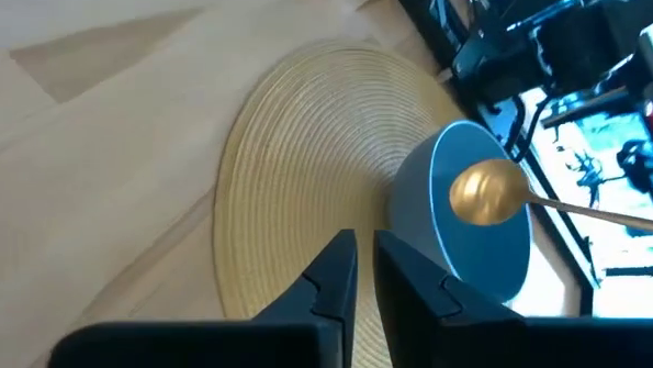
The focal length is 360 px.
What's the distance to the spot at pixel [325, 9] from the camera position, in inches? No need to be exact. Leave out the unit. 13
Is the spot at pixel [34, 163] further back in the scene than the spot at pixel [139, 170]? No
Can you tell how far the spot at pixel [335, 102] is from the camera, in inches? No need to be exact. Leave out the unit. 12
From the camera's point of view, is the spot at pixel [149, 208] more than 17 in away? No
Give the depth of the spot at pixel [122, 7] relative to the camera. I need it in inches. No need to be exact. Leave out the unit. 8
Report the point-to-point distance between the spot at pixel [149, 208] and the spot at pixel [122, 7]. I need it in inches. No need to be exact. Leave out the unit. 5
